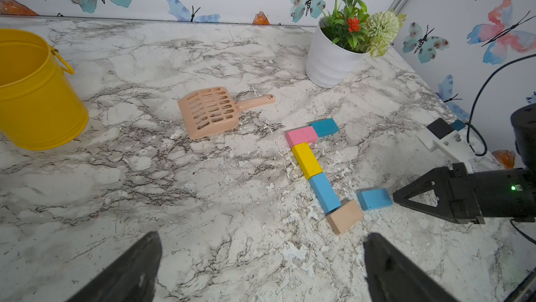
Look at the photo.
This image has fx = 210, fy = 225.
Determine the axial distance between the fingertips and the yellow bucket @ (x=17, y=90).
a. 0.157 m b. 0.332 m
a
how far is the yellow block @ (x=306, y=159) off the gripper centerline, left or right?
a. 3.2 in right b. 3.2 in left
a
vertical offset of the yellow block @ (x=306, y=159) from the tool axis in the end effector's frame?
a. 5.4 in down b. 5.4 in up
a
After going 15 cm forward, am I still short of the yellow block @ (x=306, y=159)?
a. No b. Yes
b
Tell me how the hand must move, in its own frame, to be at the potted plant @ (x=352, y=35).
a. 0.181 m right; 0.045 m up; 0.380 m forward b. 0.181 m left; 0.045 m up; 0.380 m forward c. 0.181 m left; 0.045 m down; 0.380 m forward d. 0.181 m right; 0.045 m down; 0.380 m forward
a
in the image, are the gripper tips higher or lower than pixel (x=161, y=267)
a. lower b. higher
b
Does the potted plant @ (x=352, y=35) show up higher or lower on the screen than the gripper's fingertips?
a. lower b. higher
b
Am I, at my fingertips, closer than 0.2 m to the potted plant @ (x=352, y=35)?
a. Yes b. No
b
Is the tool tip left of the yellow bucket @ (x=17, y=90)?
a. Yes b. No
b
